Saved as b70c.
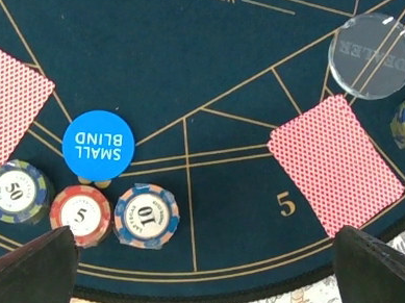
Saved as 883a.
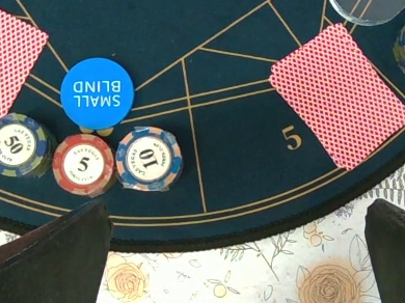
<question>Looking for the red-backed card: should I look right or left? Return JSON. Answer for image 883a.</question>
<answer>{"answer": "right"}</answer>
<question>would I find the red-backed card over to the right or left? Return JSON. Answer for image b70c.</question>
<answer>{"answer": "right"}</answer>
